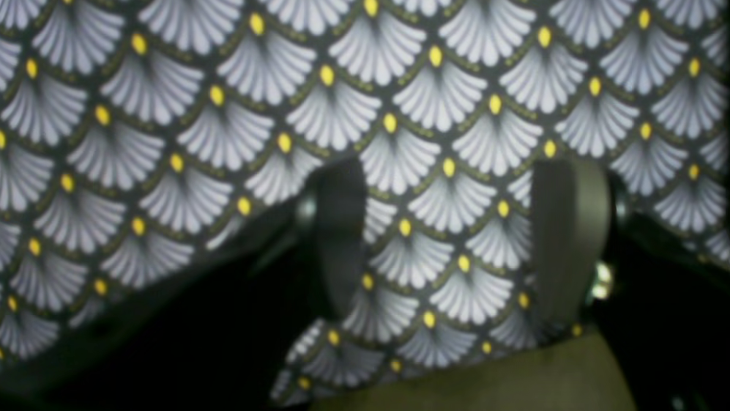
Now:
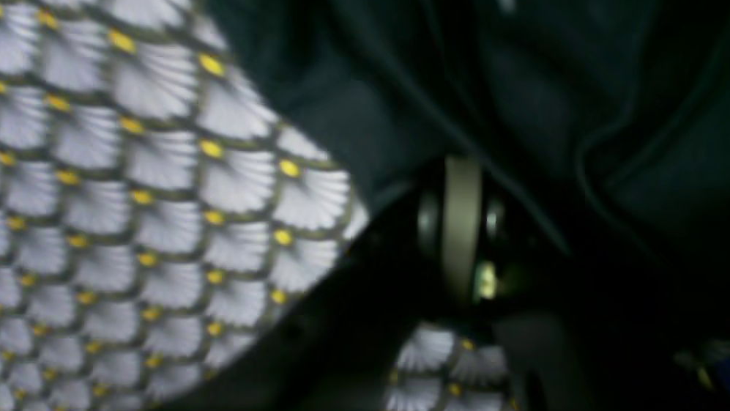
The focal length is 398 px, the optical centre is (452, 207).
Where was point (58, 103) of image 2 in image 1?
out of view
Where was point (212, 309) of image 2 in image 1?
[451, 27]
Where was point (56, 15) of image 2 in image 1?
out of view
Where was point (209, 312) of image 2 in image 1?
[443, 29]
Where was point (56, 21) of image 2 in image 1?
out of view
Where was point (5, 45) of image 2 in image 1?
out of view
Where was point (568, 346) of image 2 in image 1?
on the gripper
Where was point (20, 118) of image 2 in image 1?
out of view
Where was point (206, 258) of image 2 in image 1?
out of view
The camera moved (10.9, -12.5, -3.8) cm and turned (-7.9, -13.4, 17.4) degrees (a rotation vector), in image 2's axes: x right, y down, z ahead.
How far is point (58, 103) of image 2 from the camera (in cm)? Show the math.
Same point in image 1: out of view, so can't triangulate
Estimated depth ≈ 13.5 cm
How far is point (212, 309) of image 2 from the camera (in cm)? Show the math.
Same point in image 1: (451, 27)
Lens distortion: small
Corrected for the turn = (451, 27) rotated by (7.9, 13.4, -17.4) degrees = (480, -51)
Parallax in y = -51 − 309 = -360 px
Pixels from centre = -51 − 207 = -258 px
Depth = (focal length × move down − pixels from centre × move ahead) / parallax = (398 × (-12.5) − (-258) × (-3.8)) / (-360) = (-4975 − 980.4) / (-360) = -5955.4 / (-360) = 16.5 cm
